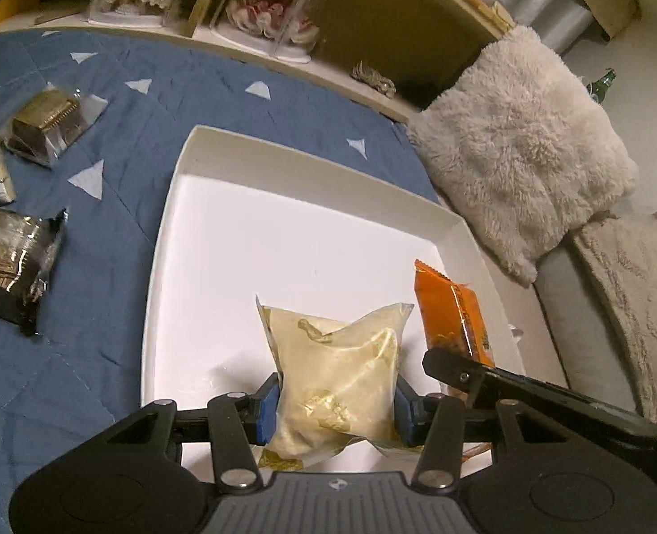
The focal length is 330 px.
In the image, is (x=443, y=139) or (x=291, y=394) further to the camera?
(x=443, y=139)

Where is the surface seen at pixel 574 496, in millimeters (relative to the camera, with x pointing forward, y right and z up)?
(39, 47, -42)

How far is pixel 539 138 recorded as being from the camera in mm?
418

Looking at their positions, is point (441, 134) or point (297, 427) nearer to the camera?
point (297, 427)

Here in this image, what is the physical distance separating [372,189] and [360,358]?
238mm

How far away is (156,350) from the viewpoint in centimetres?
18.2

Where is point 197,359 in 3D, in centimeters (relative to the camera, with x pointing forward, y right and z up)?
(19.3, -8.3, -5.6)

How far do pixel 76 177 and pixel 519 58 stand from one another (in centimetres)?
62.8

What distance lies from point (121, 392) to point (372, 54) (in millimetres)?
843

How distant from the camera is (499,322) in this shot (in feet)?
1.049

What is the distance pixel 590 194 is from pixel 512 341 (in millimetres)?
366

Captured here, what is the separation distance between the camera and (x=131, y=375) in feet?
0.545

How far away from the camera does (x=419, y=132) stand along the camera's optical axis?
1.728 feet

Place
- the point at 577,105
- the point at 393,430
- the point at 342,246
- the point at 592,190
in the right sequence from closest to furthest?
1. the point at 393,430
2. the point at 342,246
3. the point at 577,105
4. the point at 592,190

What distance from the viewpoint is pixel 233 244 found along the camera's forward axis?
25.7cm

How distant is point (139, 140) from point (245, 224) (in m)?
0.135

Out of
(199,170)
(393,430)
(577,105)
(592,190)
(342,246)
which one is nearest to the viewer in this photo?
(393,430)

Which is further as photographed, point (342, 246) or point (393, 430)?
point (342, 246)

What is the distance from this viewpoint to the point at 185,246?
9.25 inches

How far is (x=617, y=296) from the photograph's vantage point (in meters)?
0.419

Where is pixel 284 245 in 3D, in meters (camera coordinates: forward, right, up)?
(0.283, -0.037, 0.018)

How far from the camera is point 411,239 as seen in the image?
393 mm

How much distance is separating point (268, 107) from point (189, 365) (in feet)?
1.098
